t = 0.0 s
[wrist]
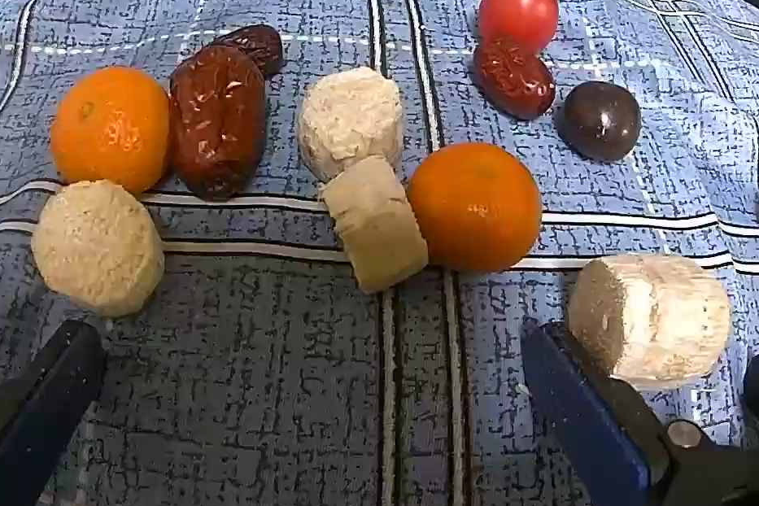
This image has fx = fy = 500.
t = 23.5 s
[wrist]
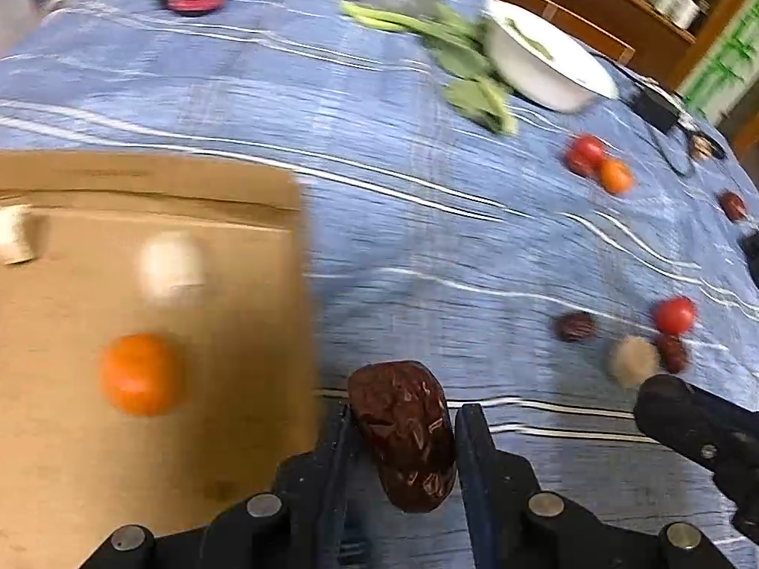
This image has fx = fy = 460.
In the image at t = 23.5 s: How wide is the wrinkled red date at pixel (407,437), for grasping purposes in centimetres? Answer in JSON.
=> {"value_cm": 2.3}
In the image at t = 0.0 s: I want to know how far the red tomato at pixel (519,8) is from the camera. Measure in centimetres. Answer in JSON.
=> {"value_cm": 15.5}
